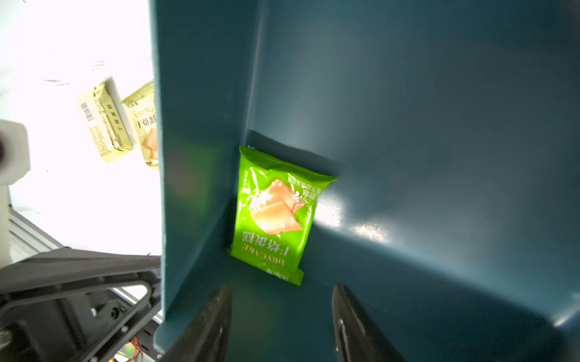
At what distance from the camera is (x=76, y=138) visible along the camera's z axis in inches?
10.53

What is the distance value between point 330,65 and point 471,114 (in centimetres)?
7.2

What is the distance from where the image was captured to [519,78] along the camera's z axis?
0.088 m

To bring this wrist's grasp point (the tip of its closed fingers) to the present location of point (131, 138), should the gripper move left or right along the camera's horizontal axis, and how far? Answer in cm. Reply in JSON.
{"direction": "left", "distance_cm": 16.9}

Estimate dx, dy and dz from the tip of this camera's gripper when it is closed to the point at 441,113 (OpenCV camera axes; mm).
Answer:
(77, -82, 5)

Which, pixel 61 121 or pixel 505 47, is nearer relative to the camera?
pixel 505 47

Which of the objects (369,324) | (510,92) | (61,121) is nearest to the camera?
(369,324)

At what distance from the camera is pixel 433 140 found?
0.349 ft

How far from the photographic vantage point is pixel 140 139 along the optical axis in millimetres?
217

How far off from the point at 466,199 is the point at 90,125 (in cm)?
36.8

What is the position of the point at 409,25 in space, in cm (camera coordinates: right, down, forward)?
(5.7, -6.7, 9.3)

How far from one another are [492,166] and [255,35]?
138mm

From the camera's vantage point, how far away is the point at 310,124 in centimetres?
12.3

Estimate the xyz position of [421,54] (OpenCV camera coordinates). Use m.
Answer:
(0.064, -0.055, 0.095)

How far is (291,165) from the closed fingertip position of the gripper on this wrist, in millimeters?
70

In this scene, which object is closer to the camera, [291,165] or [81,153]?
[291,165]

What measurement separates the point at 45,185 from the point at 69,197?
0.179 feet

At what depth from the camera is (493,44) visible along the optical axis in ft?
0.287

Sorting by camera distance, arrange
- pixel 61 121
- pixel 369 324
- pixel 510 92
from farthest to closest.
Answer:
pixel 61 121 > pixel 510 92 > pixel 369 324

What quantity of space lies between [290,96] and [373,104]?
46 mm

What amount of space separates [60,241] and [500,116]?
1.988ft

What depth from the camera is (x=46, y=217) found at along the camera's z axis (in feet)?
1.218

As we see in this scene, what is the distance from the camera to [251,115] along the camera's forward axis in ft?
0.432

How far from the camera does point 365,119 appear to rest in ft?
0.365

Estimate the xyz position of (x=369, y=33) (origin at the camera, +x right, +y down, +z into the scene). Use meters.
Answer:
(0.040, -0.066, 0.097)

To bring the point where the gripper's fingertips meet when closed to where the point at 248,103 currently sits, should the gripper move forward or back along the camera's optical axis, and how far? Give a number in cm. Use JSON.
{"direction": "forward", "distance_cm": 3.0}

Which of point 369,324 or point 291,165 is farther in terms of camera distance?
point 291,165
